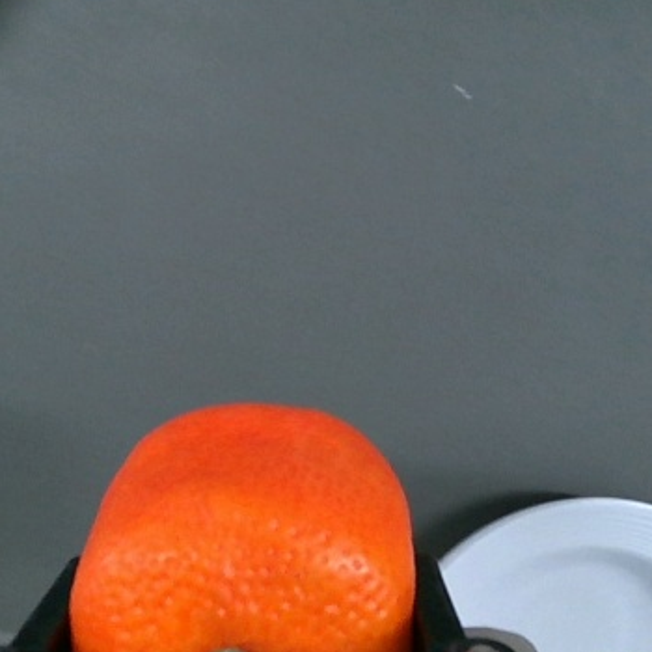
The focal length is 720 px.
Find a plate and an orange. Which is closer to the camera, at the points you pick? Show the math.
Plate: pixel (595, 578), depth ≈ 41.8 cm
Orange: pixel (243, 597), depth ≈ 12.3 cm
Comparison: 12.3 < 41.8
Closer to the camera: orange
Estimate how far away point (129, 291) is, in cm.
38.9
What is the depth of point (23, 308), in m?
0.39
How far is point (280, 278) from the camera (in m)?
0.39
